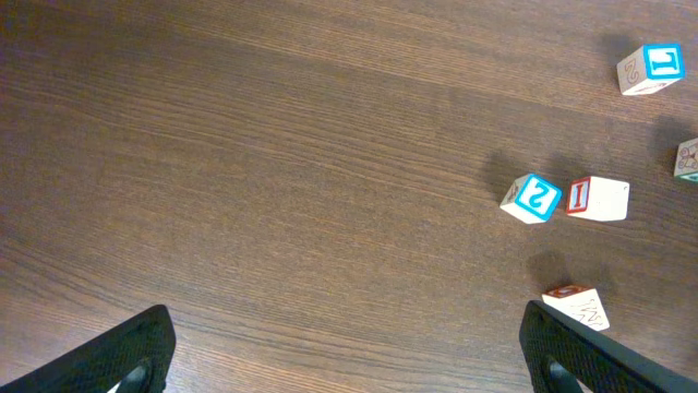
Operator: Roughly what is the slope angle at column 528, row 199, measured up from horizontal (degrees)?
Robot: ~3 degrees.
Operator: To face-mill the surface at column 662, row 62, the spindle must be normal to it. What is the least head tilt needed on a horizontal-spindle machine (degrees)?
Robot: ~87 degrees.
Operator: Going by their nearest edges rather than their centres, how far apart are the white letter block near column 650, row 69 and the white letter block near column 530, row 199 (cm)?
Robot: ~12.0 centimeters.
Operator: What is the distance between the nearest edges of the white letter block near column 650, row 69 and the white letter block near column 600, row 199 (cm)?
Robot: ~8.9 centimeters.
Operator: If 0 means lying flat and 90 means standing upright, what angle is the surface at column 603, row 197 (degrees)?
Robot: ~2 degrees.
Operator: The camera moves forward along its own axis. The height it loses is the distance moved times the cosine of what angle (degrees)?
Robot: ~8 degrees.
